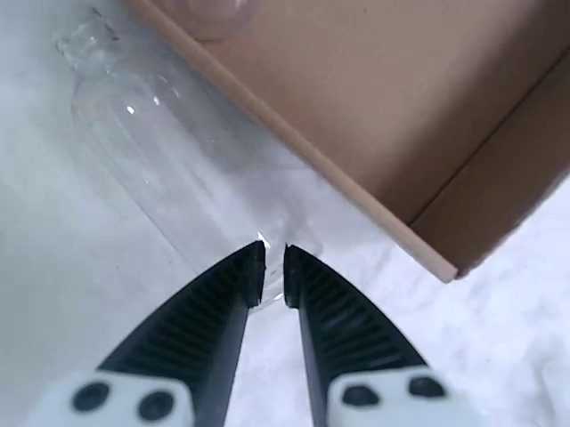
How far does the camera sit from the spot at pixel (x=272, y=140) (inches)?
6.6 inches
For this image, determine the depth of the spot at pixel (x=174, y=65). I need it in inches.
6.4 inches
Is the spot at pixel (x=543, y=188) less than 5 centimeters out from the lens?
No
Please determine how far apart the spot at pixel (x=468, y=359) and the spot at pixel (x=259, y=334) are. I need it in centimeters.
9.4 centimeters
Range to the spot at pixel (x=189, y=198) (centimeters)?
16.9 centimeters
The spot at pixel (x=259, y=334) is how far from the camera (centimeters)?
17.8 centimeters
